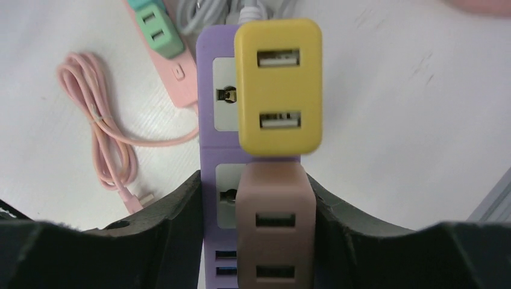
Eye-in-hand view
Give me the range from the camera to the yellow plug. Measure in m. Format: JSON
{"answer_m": 0.094}
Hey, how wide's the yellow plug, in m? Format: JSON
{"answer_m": 0.031}
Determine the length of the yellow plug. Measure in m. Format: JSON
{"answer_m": 0.050}
